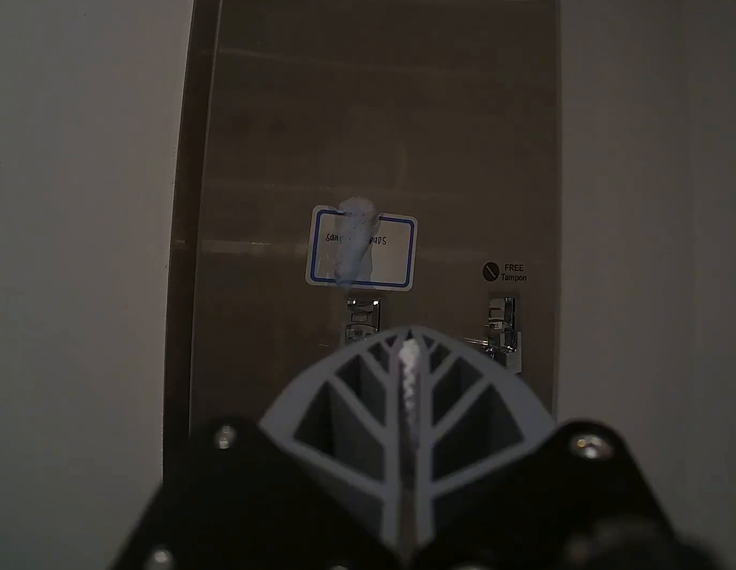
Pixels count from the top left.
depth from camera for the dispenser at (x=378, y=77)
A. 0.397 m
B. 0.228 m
A

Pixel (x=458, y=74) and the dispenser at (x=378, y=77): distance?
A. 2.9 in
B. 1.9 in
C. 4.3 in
A

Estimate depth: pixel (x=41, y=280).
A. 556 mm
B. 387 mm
B

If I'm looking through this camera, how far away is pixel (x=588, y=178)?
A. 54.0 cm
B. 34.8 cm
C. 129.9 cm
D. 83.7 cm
A

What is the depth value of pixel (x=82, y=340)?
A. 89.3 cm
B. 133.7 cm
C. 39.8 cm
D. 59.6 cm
C

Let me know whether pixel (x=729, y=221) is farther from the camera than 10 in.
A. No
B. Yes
B

